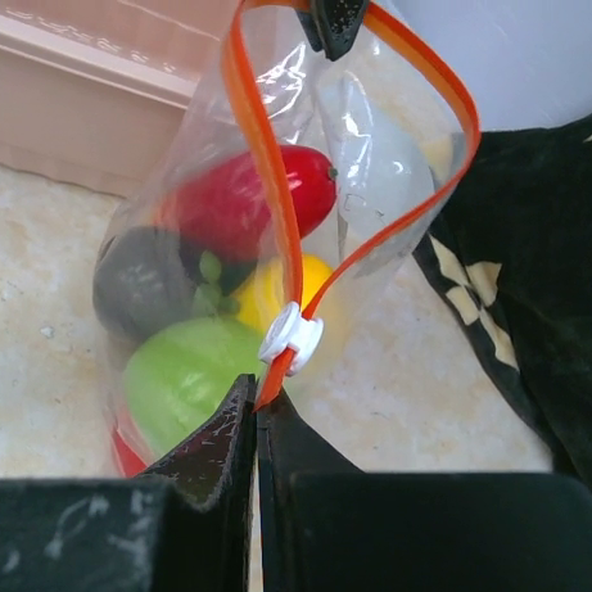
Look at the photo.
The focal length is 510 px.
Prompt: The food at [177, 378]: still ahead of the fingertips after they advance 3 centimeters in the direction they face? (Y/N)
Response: N

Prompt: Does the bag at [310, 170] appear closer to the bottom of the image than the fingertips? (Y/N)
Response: N

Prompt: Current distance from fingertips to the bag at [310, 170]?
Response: 13.5 centimeters

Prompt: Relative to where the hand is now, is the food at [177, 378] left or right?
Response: left

